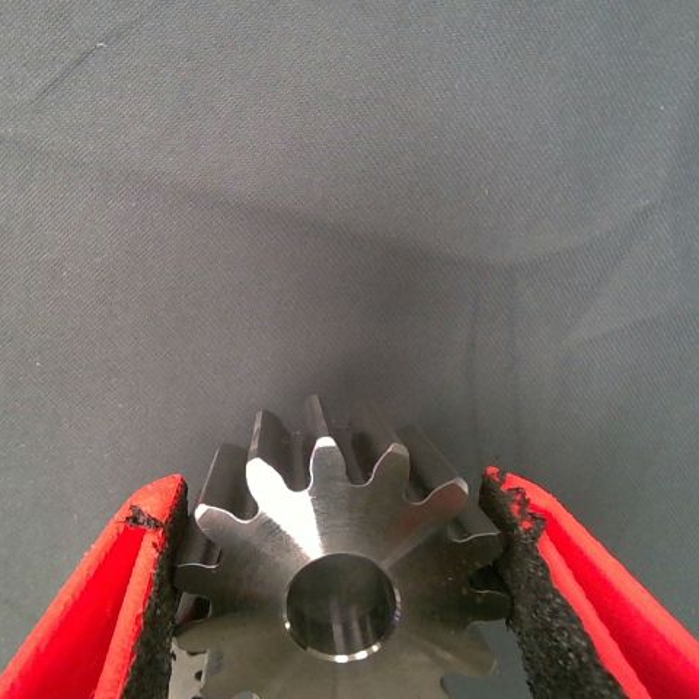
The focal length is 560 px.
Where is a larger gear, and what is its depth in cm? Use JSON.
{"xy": [334, 567], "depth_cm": 8.1}
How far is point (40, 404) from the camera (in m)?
0.139
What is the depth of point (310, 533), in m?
0.076
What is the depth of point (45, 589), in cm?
14.9
